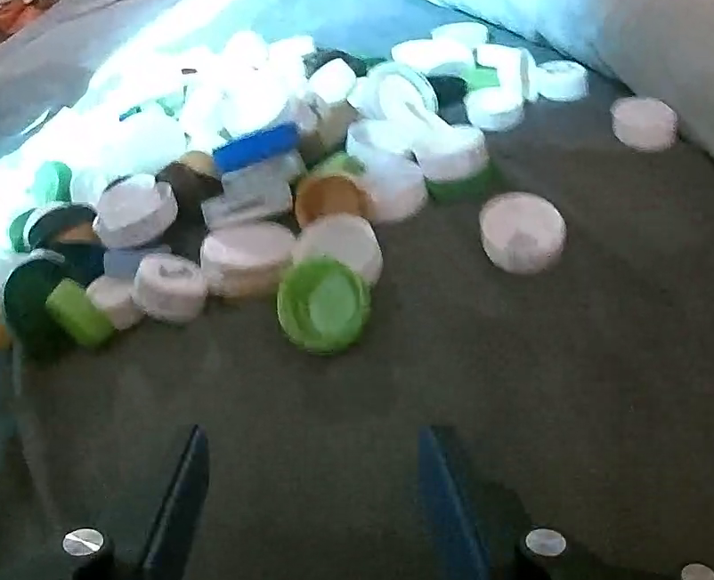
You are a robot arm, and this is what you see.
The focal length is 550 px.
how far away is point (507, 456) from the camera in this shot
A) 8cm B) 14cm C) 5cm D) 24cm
B) 14cm

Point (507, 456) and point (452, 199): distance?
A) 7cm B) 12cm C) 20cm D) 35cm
B) 12cm

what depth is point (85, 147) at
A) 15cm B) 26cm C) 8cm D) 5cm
B) 26cm

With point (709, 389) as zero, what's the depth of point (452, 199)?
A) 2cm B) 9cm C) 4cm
B) 9cm

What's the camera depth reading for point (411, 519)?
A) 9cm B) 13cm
B) 13cm

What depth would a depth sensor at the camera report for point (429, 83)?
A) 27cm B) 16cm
A) 27cm

